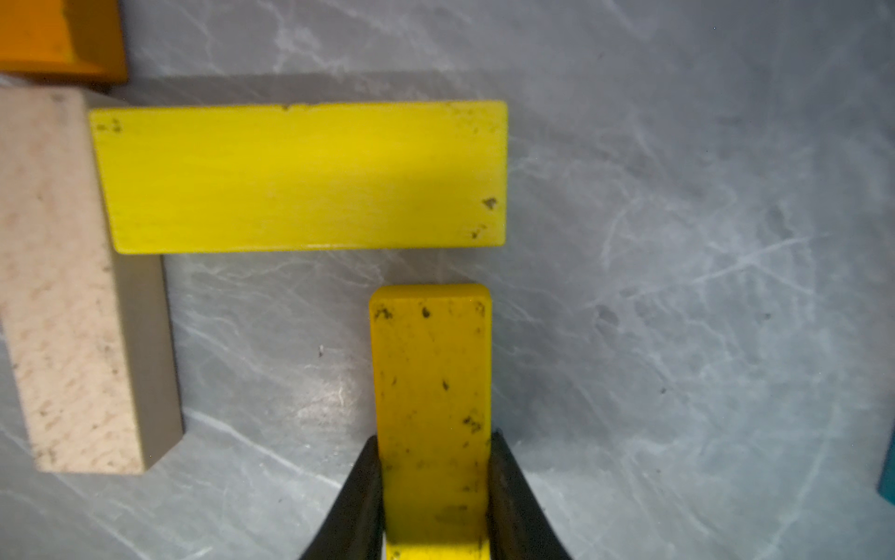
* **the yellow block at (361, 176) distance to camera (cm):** 7
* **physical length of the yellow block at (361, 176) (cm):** 9
